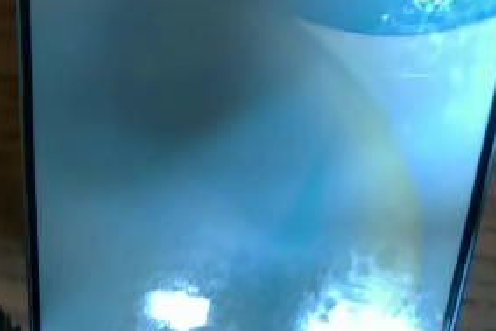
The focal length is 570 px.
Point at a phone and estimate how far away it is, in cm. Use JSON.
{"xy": [274, 2], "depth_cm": 8.4}
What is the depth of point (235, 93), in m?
0.088
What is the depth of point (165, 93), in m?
0.088
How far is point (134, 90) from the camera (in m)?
0.088
